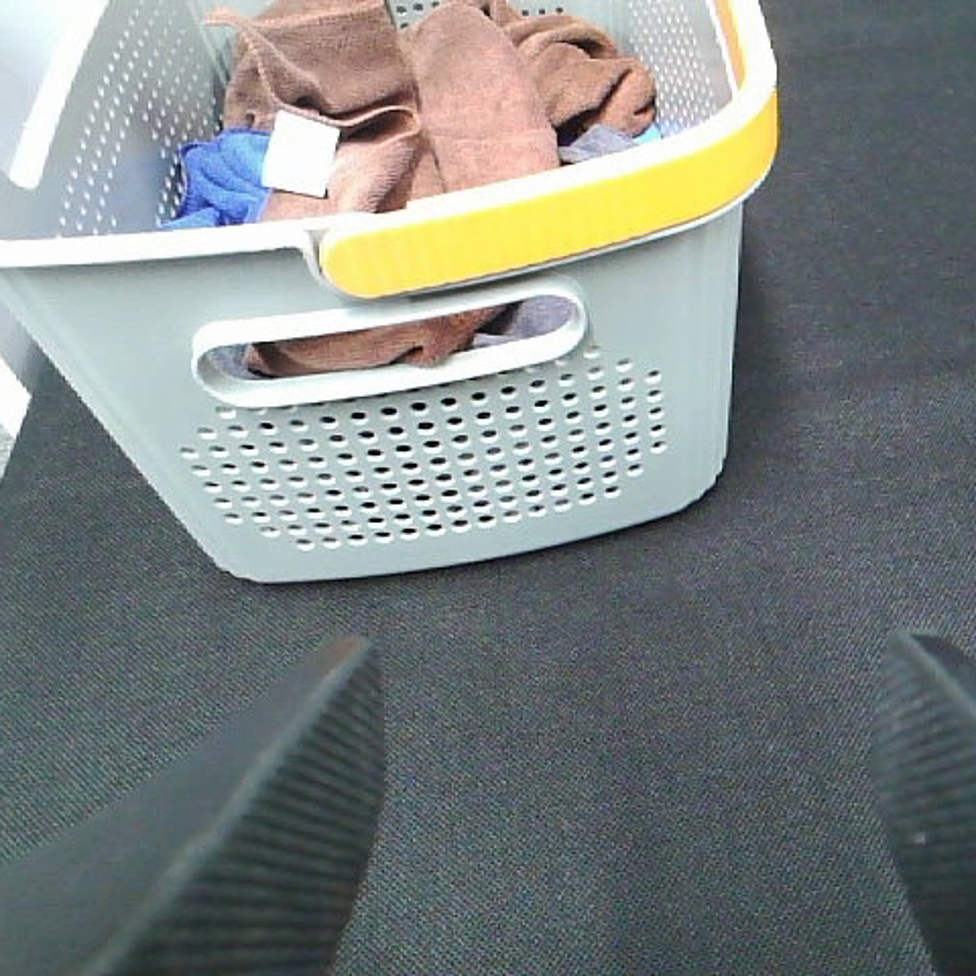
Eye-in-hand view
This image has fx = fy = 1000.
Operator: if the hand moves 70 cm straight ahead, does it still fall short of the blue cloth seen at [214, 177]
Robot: No.
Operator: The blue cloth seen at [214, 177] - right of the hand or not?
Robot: No.
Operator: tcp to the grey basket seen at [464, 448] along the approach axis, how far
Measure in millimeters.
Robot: The approach depth from the fingertips to the grey basket seen at [464, 448] is about 240 mm.
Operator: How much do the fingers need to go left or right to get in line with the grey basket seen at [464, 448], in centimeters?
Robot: Laterally, the grey basket seen at [464, 448] lies away from the gripper tips by 5 cm left.
